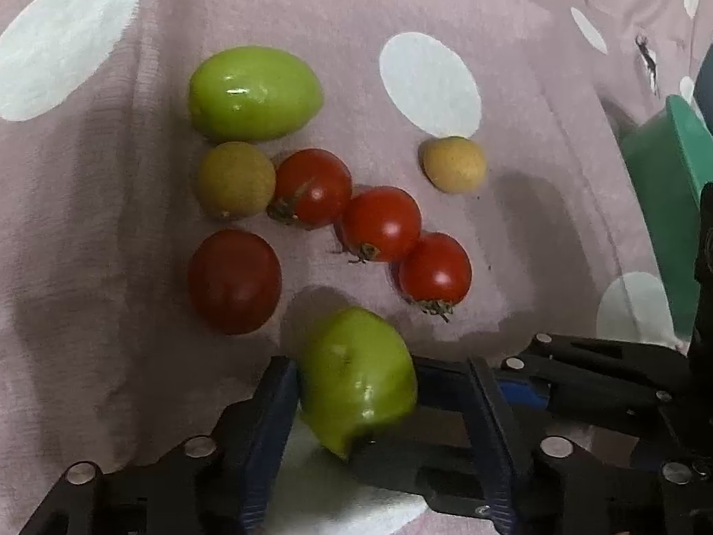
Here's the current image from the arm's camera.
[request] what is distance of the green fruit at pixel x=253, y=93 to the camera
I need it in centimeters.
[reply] Depth: 12.3 cm.
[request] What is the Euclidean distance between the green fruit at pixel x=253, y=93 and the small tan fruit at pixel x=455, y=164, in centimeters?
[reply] It's about 9.2 cm.
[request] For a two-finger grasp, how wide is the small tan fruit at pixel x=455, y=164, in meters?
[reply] It's about 0.029 m across.
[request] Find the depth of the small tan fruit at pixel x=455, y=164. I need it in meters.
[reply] Estimated at 0.178 m.
